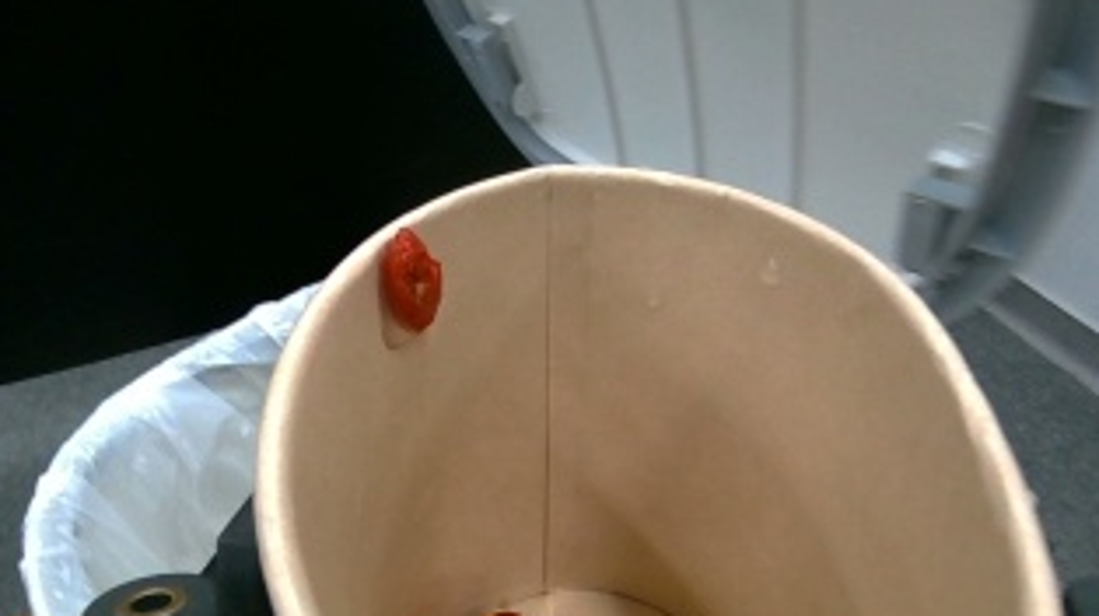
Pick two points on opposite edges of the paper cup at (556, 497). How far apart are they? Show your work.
Real size ≈ 7.0 cm
Edge pixels: (257, 497), (1027, 497)
Size in the image = 1027 − 257 = 770 px
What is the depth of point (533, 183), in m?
0.106
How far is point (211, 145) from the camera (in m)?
1.110
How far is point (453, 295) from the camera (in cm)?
11.0
